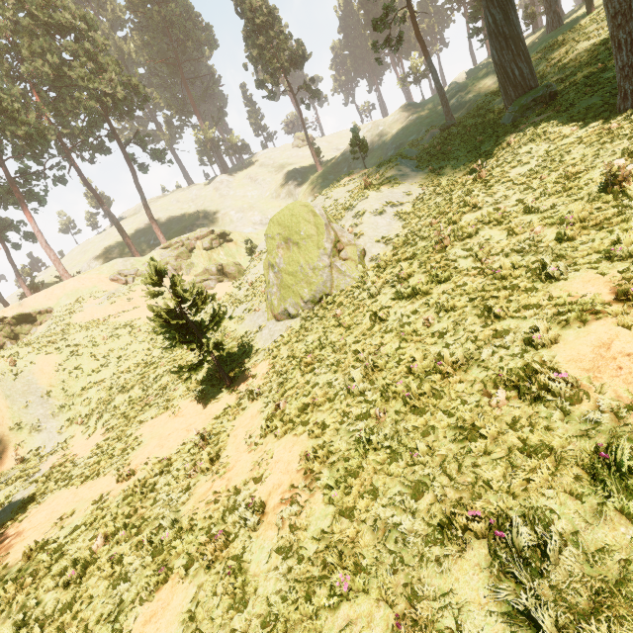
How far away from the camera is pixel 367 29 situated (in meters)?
71.1

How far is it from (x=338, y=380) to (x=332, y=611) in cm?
541

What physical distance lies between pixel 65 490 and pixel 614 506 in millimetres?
15991

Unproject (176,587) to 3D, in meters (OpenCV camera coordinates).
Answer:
(-2.69, 5.19, 6.08)

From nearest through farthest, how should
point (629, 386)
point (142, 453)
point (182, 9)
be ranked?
point (629, 386), point (142, 453), point (182, 9)

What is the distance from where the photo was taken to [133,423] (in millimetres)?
15195

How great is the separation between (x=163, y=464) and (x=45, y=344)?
54.2 feet

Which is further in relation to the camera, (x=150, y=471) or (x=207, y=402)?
(x=207, y=402)

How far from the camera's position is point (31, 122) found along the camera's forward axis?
32.9 metres

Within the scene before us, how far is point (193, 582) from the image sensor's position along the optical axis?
235 inches

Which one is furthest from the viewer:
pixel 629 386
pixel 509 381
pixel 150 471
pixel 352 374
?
pixel 150 471

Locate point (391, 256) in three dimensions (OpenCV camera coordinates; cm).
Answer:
(313, -251, 1328)

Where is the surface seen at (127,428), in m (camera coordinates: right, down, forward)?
(-8.88, 5.26, 14.84)

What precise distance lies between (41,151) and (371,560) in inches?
2141

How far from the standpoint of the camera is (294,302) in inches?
581

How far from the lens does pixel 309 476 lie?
21.7ft

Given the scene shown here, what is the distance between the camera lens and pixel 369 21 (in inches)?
2783

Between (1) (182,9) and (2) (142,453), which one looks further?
(1) (182,9)

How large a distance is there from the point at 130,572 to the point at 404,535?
6.38 metres

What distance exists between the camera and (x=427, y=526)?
4.32m

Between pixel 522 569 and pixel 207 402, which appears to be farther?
pixel 207 402

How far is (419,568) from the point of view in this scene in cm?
403

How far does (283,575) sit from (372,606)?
163 centimetres
